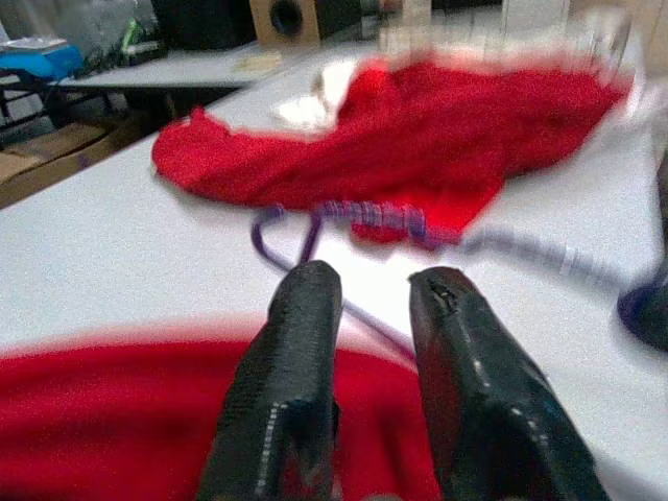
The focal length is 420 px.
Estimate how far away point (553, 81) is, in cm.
42.9
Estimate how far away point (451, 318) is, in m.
0.073
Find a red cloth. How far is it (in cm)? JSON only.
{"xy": [430, 138], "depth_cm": 39.5}
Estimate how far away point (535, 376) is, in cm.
6.2
